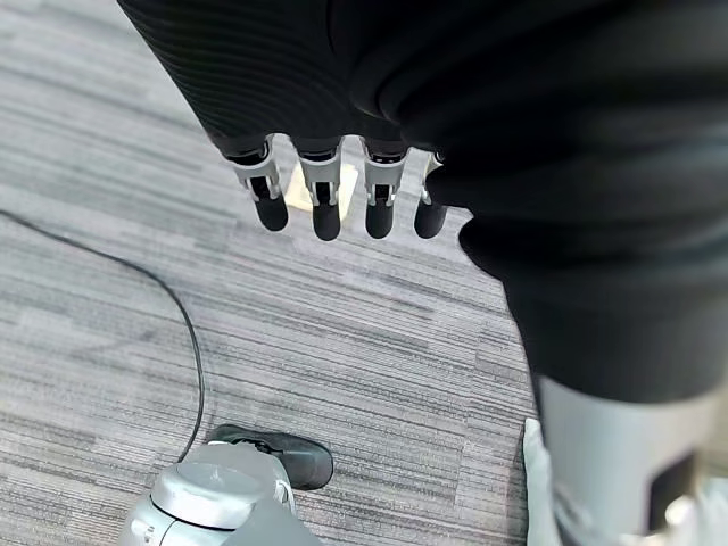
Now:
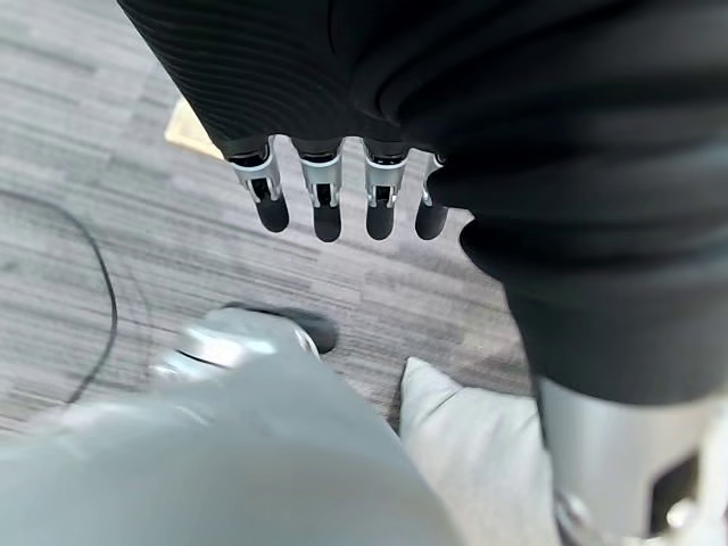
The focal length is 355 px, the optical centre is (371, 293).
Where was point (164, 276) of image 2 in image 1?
[292, 340]
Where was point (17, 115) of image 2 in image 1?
[143, 181]
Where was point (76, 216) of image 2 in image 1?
[208, 283]
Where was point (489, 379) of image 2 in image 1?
hidden
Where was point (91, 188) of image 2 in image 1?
[220, 254]
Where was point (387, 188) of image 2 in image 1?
on the gripper
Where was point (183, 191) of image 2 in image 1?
[305, 254]
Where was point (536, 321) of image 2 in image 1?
on the gripper
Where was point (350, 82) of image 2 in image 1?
on the gripper
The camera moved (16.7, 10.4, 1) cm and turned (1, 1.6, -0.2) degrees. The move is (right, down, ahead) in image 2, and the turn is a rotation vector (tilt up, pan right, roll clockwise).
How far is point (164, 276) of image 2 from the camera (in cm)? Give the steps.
Match in image 1: (292, 340)
Lens distortion: small
With the camera's turn undone = (292, 340) rotated by (-1, -1.6, 0.2) degrees = (281, 346)
Shift in x = 281 - 164 = 117 px
Pixels from centre = 281 - 371 = -90 px
Depth = (focal length · move right - pixels from centre · move ahead) / shift = (355 · 16.7 - (-90) · 1) / 117 = (5928.5 - (-90)) / 117 = 6018.5 / 117 = 51.4 cm
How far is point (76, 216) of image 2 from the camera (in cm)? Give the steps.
Match in image 1: (208, 283)
Lens distortion: small
With the camera's turn undone = (208, 283) rotated by (-1, -1.6, 0.2) degrees = (196, 289)
Shift in x = 196 - 76 = 120 px
Pixels from centre = 196 - 371 = -175 px
Depth = (focal length · move right - pixels from centre · move ahead) / shift = (355 · 16.7 - (-175) · 1) / 120 = (5928.5 - (-175)) / 120 = 6103.5 / 120 = 50.9 cm
